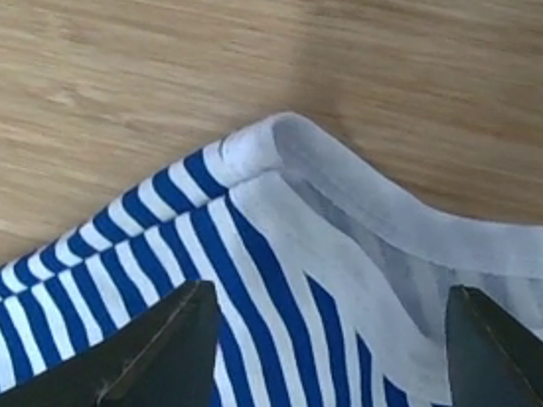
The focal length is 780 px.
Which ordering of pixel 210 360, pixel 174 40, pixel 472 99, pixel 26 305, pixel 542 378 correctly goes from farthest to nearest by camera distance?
pixel 26 305 > pixel 174 40 > pixel 472 99 > pixel 210 360 > pixel 542 378

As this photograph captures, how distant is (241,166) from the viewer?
0.564 ft

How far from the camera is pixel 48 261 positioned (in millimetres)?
200

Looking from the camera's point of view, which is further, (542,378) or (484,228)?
(484,228)

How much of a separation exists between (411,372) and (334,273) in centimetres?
2.9

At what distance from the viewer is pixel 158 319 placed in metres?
0.117

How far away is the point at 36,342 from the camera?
0.681ft

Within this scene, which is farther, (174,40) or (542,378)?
(174,40)

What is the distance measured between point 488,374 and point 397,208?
73 mm

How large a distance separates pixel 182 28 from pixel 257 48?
0.060 ft

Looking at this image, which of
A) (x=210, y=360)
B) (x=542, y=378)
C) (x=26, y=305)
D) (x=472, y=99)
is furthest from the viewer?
(x=26, y=305)

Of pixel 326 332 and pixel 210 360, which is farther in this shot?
pixel 326 332

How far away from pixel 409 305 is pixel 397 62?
0.054 metres

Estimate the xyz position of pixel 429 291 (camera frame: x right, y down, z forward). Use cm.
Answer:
(3.5, 1.9, 16.9)

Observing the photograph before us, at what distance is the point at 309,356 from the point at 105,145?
0.070m

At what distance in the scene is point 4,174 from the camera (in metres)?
0.201

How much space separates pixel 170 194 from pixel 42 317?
0.053 metres

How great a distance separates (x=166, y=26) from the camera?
178mm

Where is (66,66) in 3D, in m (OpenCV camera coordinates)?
(-0.048, -0.033, 0.189)

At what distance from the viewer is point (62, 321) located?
0.667ft

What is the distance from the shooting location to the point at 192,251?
7.26 inches

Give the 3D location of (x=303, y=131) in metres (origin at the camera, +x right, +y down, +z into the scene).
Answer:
(0.007, -0.016, 0.169)

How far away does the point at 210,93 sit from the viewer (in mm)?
177
